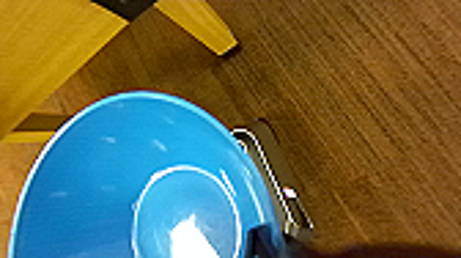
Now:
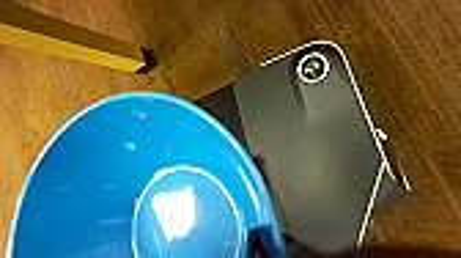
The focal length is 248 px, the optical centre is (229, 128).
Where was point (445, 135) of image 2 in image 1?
[342, 174]
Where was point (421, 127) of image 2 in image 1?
[326, 169]
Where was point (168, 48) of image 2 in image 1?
hidden
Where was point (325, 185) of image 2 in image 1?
hidden
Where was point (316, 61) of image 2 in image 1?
hidden
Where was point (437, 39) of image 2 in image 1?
[327, 107]
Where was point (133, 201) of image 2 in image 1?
moved
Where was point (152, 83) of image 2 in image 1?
hidden
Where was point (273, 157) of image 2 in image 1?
hidden
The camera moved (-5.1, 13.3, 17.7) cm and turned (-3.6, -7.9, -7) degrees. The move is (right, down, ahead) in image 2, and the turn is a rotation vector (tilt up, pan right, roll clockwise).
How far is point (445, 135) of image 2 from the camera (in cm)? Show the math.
Match in image 1: (342, 174)
Lens distortion: small
Corrected for the turn = (342, 174) rotated by (3.6, 7.9, 7) degrees = (378, 177)
Disparity in x = 378 - 445 = -67 px
Pixels from centre = 378 - 229 = 149 px
Depth = (focal length * move right - pixels from centre * move ahead) / disparity = (248 * (-5.1) - 149 * 17.7) / (-67) = (-1264.8 - 2637.3) / (-67) = -3902.1 / (-67) = 58.2 cm
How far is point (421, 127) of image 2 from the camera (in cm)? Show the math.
Match in image 1: (326, 169)
Lens distortion: small
Corrected for the turn = (326, 169) rotated by (3.6, 7.9, 7) degrees = (361, 170)
Disparity in x = 361 - 421 = -60 px
Pixels from centre = 361 - 229 = 132 px
Depth = (focal length * move right - pixels from centre * move ahead) / disparity = (248 * (-5.1) - 132 * 17.7) / (-60) = (-1264.8 - 2336.4) / (-60) = -3601.2 / (-60) = 60.0 cm
